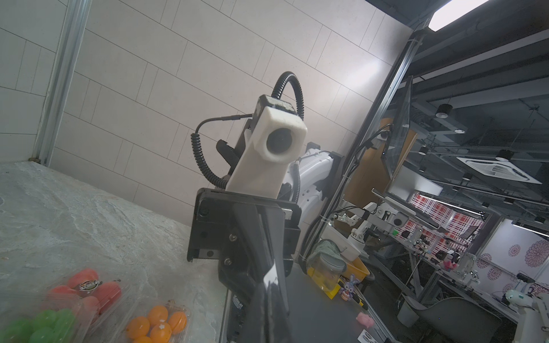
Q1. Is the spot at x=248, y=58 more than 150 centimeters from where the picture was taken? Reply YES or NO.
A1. NO

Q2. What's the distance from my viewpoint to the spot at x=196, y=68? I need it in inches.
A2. 24.9 inches

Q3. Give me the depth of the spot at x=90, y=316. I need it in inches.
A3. 9.2 inches

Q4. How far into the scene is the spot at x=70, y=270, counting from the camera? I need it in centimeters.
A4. 33.3 centimeters

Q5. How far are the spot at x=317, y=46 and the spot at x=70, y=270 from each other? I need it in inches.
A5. 32.7 inches

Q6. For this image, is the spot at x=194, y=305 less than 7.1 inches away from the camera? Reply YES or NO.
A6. NO

